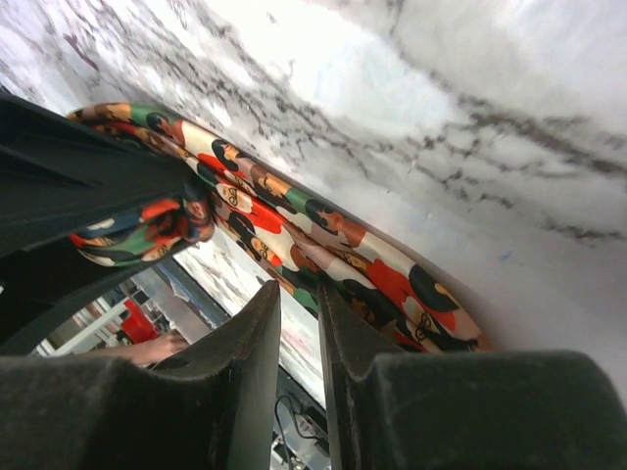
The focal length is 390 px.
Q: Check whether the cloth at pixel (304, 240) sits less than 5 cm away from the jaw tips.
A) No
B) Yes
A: B
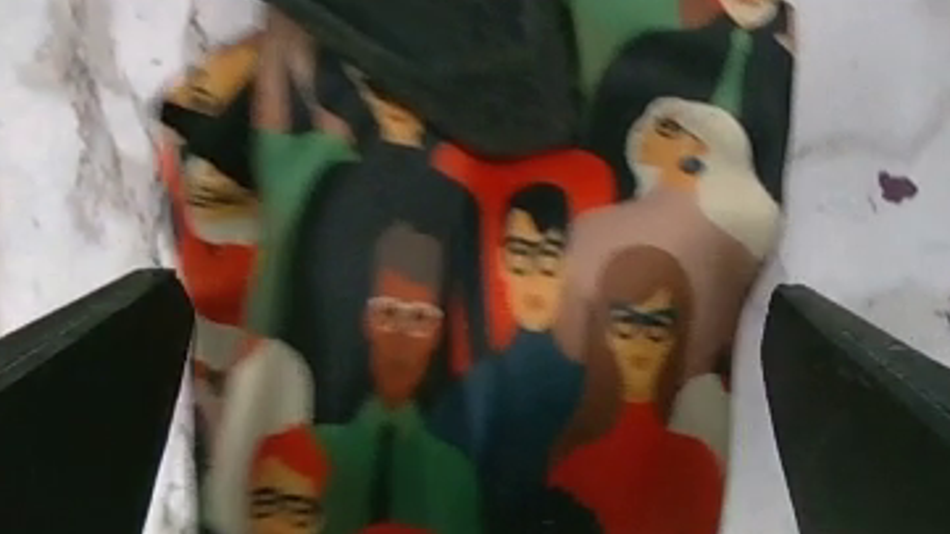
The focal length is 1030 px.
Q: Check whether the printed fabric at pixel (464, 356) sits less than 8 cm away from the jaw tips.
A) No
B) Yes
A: B
